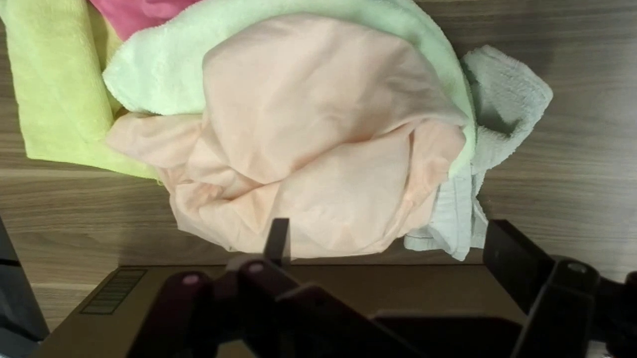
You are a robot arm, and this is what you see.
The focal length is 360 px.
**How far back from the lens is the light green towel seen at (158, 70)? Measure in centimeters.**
31.4 cm

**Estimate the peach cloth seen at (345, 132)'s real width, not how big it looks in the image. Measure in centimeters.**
20.5 cm

